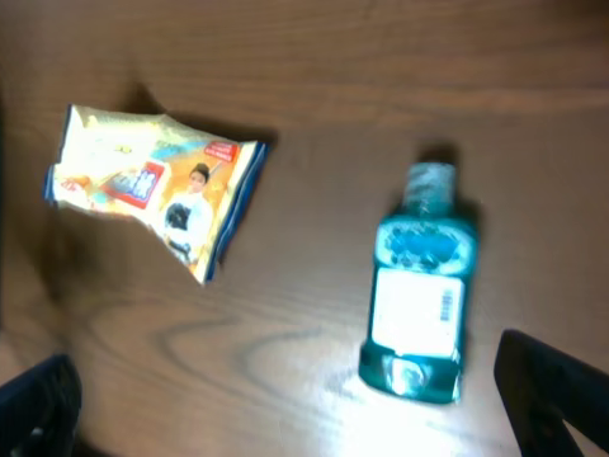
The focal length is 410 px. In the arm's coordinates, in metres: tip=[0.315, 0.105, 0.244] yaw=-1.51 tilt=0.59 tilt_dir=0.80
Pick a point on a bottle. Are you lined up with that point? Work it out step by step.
Bottle: at (411, 351)
Going straight down, the gripper lands at: (401, 275)
Offset right in the picture ≈ 0.008 m
Offset up in the picture ≈ -0.054 m
Picture right, in the arm's axes = (cos(yaw), sin(yaw)) = (cos(-1.51), sin(-1.51)) = (0.061, -0.998)
Picture up, in the arm's axes = (-sin(yaw), cos(yaw)) = (0.998, 0.061)
Move = offset right × picture right + offset up × picture up = 0.008 × (0.061, -0.998) + (-0.054) × (0.998, 0.061) = (-0.053, -0.011) m
New position = tip + move = (0.315, 0.105) + (-0.053, -0.011) = (0.262, 0.094) m
Distance to move = √((-0.053)² + (-0.011)²) = 0.054 m
Lined up (within 0.02 m)? 0.054 ≥ 0.02, so no
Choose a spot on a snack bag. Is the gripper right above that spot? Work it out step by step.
Snack bag: at (144, 169)
Going straight down, the gripper lands at: (401, 275)
Offset right in the picture ≈ -0.220 m
Offset up in the picture ≈ 0.084 m
Picture right, in the arm's axes = (cos(yaw), sin(yaw)) = (cos(-1.51), sin(-1.51)) = (0.061, -0.998)
Picture up, in the arm's axes = (-sin(yaw), cos(yaw)) = (0.998, 0.061)
Move = offset right × picture right + offset up × picture up = -0.220 × (0.061, -0.998) + 0.084 × (0.998, 0.061) = (0.070, 0.225) m
New position = tip + move = (0.315, 0.105) + (0.070, 0.225) = (0.385, 0.330) m
Distance to move = √(0.070² + 0.225²) = 0.236 m
Lined up (within 0.02 m)? 0.236 ≥ 0.02, so no
